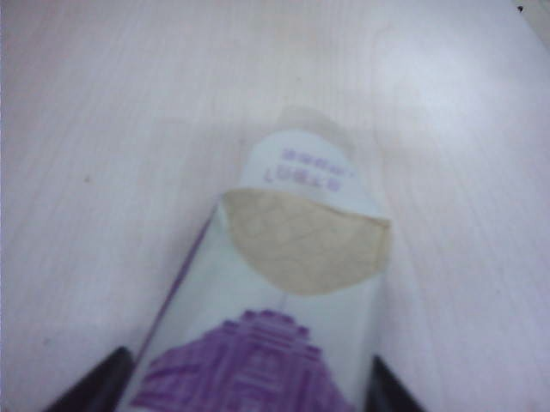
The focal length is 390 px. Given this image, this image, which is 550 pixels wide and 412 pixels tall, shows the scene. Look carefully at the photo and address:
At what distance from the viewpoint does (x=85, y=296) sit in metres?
0.107

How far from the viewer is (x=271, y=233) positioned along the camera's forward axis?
96 mm

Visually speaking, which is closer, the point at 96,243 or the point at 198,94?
the point at 96,243

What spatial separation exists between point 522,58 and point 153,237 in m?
0.209

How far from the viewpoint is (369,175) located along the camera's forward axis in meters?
0.146

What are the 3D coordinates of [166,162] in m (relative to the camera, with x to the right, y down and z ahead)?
(-0.040, -0.015, 0.136)

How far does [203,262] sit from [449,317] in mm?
76

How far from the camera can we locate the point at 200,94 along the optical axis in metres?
0.156

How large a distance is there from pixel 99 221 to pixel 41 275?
2.1 cm

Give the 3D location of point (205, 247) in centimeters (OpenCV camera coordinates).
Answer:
(-1.9, 1.0, 9.6)

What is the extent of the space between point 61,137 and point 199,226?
59 millimetres

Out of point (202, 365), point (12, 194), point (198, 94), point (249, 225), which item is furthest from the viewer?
point (198, 94)

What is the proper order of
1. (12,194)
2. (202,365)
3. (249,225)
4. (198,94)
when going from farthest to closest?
1. (198,94)
2. (12,194)
3. (249,225)
4. (202,365)

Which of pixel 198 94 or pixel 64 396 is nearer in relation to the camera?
pixel 64 396

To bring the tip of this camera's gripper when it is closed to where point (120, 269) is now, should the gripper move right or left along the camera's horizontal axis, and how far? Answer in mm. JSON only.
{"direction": "left", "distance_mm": 37}

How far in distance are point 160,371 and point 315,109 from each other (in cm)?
11.8

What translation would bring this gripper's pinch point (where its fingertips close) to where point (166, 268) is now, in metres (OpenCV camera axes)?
(-0.025, -0.020, 0.020)

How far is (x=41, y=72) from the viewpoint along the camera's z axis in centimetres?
15.0

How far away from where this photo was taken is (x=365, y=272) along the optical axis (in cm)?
9.6

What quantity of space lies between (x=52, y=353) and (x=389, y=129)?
13.8cm

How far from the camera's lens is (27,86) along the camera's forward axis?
145 millimetres

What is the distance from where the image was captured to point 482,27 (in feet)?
0.722

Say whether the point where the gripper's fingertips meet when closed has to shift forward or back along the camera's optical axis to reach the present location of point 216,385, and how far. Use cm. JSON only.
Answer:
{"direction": "back", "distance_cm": 2.3}

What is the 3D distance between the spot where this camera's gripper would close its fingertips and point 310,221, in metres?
0.038

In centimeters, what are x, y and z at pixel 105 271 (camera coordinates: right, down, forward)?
(-5.0, 1.8, 11.1)

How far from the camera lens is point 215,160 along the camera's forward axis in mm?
139

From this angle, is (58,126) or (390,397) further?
(58,126)
